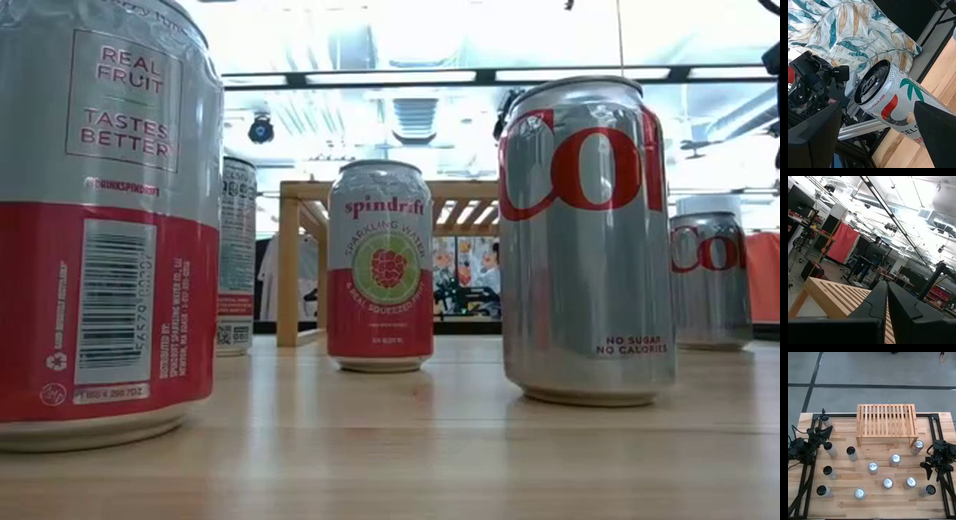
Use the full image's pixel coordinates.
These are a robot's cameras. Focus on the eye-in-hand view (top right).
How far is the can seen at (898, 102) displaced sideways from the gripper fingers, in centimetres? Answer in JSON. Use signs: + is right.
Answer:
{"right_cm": 1.7}
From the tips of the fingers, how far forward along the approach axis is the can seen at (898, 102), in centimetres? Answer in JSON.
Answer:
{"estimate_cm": 2.5}
